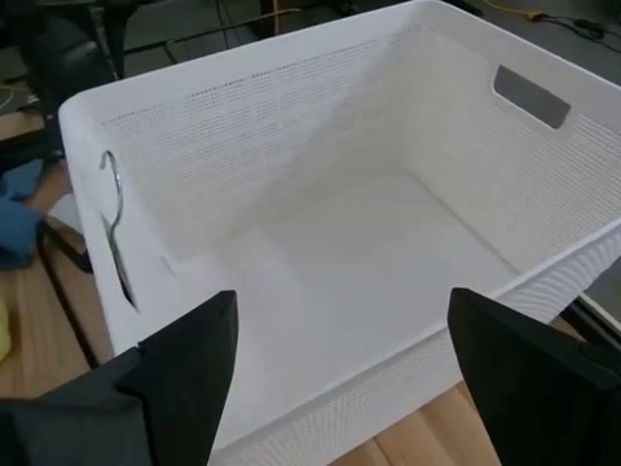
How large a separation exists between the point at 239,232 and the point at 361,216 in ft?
0.488

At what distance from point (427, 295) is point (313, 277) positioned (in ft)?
0.402

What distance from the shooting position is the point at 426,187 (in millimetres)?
539

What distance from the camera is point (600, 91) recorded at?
311mm

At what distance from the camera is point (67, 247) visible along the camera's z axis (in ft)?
1.640

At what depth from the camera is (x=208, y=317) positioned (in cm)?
8.5

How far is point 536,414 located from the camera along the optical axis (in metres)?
0.072

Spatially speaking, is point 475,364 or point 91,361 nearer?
point 475,364

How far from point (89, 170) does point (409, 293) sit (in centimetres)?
31.9

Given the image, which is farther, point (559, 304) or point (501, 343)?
point (559, 304)

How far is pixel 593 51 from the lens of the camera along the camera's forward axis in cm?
245.8

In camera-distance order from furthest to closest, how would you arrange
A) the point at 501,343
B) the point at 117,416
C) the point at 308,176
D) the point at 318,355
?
the point at 308,176, the point at 318,355, the point at 501,343, the point at 117,416

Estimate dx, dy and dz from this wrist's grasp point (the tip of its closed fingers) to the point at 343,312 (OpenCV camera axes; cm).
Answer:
(2.3, 6.3, 32.2)

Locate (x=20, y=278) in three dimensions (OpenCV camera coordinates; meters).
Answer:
(-0.342, 0.054, 0.488)

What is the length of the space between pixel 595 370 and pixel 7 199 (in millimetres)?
644

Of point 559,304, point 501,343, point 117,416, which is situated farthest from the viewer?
point 559,304

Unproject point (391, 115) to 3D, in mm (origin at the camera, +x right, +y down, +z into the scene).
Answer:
(96, -138, 494)

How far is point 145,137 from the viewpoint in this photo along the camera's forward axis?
37.0cm

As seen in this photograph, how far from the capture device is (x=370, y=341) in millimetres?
409

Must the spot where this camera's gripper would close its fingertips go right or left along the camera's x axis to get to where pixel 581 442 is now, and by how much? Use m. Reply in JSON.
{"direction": "right", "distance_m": 0.030}

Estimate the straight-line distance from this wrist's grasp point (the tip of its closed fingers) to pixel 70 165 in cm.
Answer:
24.6

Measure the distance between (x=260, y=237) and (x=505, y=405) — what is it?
1.415 ft

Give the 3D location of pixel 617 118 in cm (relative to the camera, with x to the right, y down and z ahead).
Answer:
(22.8, -8.5, 30.6)

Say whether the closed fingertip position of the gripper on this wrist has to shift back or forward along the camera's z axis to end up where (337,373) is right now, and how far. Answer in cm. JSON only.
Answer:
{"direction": "forward", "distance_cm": 27.9}

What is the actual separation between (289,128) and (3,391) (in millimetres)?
381

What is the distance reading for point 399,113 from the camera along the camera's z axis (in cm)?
49.7

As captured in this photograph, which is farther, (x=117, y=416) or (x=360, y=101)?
(x=360, y=101)
